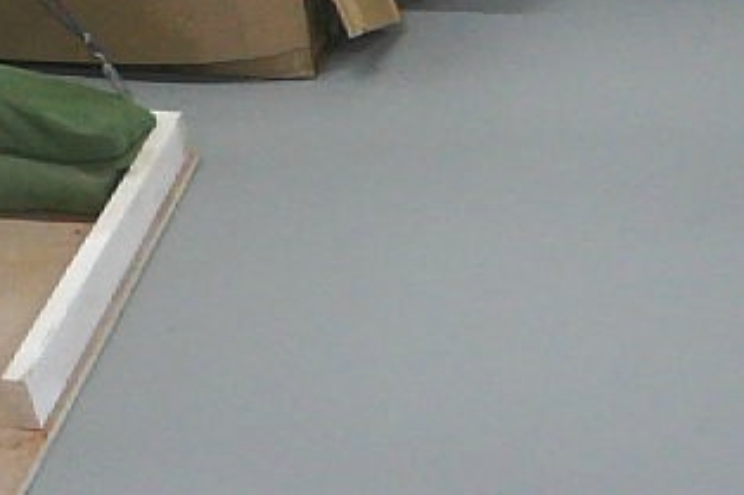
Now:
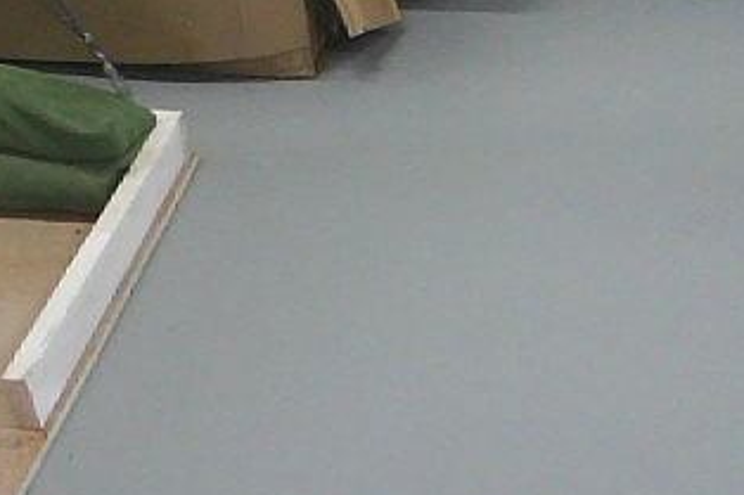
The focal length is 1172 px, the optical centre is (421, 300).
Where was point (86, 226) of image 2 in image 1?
[85, 226]
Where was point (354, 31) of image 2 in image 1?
[353, 32]
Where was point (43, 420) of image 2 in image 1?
[43, 420]
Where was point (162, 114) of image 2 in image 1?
[161, 115]
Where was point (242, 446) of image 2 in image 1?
[242, 446]
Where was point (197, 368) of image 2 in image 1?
[197, 368]
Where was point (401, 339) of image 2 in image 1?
[401, 340]
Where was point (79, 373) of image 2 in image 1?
[79, 373]
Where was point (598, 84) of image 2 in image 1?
[598, 84]
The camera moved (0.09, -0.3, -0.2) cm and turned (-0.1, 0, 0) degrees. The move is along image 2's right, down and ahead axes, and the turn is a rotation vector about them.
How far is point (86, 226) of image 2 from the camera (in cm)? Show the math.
Same point in image 1: (85, 226)
Lens distortion: small
With the camera's turn undone = (85, 226) rotated by (0.1, 0, 0) degrees = (85, 224)
Parallax in y = 224 − 226 = -2 px, too small to triangulate
Estimated depth ≈ 182.4 cm
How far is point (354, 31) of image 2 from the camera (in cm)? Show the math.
Same point in image 1: (353, 32)
Lens distortion: small
With the camera's turn undone = (353, 32) rotated by (0.1, 0, 0) degrees = (353, 30)
Parallax in x = 353 − 354 = -1 px, too small to triangulate
Estimated depth ≈ 217.1 cm
